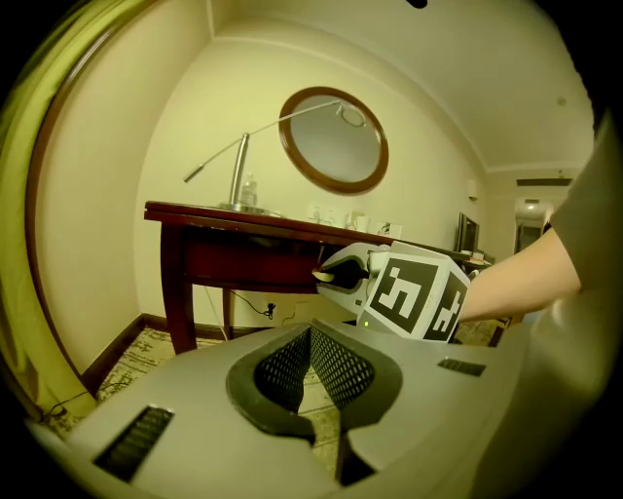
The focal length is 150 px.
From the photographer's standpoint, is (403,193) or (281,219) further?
(403,193)

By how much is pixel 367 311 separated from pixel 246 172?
0.819 m

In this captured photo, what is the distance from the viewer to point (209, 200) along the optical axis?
0.654 metres

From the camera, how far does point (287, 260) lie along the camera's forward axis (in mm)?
254

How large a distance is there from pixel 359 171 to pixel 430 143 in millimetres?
1140

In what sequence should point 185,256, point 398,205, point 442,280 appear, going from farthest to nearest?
1. point 398,205
2. point 185,256
3. point 442,280

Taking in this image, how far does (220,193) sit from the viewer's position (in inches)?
26.21

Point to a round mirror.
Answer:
(335, 142)

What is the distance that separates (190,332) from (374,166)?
4.039 ft

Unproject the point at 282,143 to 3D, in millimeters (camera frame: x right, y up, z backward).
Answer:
(-148, 586, -718)

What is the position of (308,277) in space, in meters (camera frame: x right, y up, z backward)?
(-0.002, -0.055, -0.274)

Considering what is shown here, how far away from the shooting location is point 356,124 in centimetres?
83.0

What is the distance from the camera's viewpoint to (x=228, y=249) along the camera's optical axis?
21.7 centimetres

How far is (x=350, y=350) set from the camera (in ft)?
0.219

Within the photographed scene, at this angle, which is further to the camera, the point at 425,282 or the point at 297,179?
the point at 297,179

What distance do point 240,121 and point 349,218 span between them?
2.865ft

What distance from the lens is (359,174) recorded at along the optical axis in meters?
0.880

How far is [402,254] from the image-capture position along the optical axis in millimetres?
124
